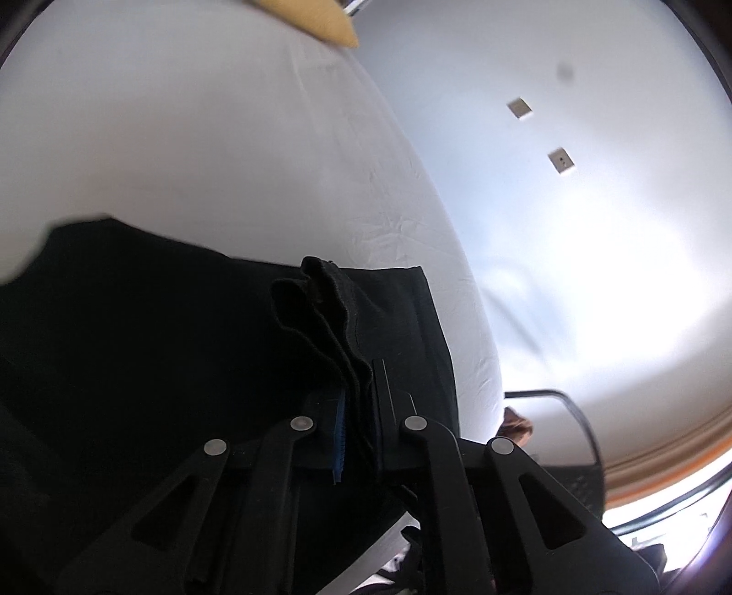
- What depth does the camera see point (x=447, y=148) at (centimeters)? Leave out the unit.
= 121.3
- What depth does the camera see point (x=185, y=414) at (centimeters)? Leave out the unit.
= 10.1
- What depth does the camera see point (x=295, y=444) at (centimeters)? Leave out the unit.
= 7.2
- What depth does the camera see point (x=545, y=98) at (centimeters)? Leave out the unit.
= 89.3
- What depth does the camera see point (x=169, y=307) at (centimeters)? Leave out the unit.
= 11.0
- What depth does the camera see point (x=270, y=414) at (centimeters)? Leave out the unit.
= 12.4
